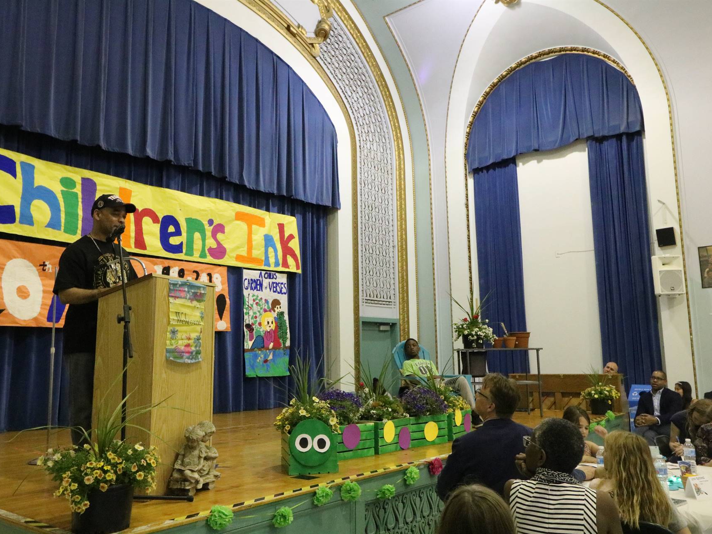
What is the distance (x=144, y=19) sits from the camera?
6.41 m

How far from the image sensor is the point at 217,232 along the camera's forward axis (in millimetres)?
7073

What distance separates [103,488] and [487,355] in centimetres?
757

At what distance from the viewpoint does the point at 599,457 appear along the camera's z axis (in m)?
3.35

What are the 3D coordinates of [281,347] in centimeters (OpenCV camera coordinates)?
(-100, 108, 770)

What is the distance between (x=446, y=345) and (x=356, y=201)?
8.90ft

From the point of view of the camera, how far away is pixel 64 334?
2835mm

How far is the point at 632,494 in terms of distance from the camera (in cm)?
213

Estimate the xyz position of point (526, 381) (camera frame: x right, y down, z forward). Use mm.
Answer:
(1972, 1330, 6774)

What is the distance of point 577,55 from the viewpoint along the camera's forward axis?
8720 mm

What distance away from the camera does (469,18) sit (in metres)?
8.70

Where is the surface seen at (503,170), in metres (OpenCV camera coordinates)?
(2.36, -1.55, 9.40)

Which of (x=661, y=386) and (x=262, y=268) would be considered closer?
(x=661, y=386)

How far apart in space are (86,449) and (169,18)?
5.89 m

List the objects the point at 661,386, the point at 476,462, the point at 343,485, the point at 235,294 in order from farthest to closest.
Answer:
the point at 235,294, the point at 661,386, the point at 343,485, the point at 476,462

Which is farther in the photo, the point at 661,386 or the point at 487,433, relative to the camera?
the point at 661,386

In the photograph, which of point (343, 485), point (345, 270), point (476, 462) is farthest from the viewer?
point (345, 270)

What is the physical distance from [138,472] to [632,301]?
7.46 metres

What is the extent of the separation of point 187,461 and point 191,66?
547 cm

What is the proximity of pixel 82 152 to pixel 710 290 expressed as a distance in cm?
745

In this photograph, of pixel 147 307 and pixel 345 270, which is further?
pixel 345 270

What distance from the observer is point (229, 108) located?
7190mm

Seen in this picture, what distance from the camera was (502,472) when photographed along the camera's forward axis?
2.39 meters
